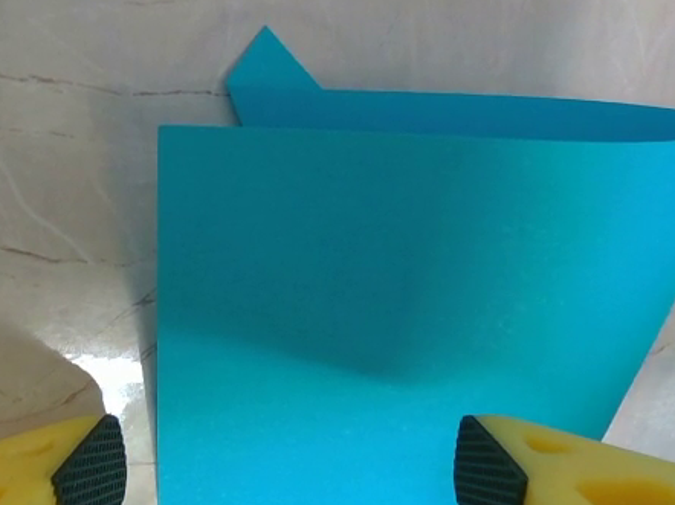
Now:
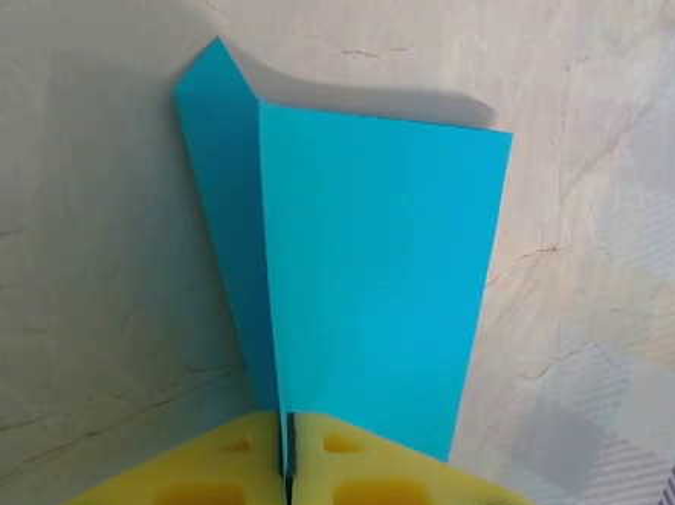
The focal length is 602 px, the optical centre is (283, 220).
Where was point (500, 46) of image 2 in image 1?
[638, 0]
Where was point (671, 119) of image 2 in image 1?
out of view
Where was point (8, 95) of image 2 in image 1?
out of view
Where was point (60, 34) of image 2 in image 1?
out of view
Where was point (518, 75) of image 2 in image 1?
[654, 32]
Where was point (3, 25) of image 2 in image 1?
out of view
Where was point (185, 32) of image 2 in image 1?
out of view
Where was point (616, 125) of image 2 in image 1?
out of view
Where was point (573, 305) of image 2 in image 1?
out of view
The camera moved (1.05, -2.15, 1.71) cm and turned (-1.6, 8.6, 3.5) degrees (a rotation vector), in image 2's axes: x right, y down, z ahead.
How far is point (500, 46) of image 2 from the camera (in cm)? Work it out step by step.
Same point in image 1: (638, 0)
Lens distortion: small
With the camera's turn undone = (638, 0) rotated by (1.6, -8.6, -3.5) degrees = (515, -20)
Shift in y = -20 − 46 = -66 px
Pixels from centre = -20 − 220 = -240 px
Depth = (focal length × move down − pixels from centre × move ahead) ÷ shift = (602 × (-2.15) − (-240) × 1.71) ÷ (-66) = (-1294.3 − (-410.4)) ÷ (-66) = -883.9 ÷ (-66) = 13.4 cm
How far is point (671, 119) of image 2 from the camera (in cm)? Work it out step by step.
Same point in image 1: out of view, so can't triangulate
Estimated depth ≈ 22.6 cm
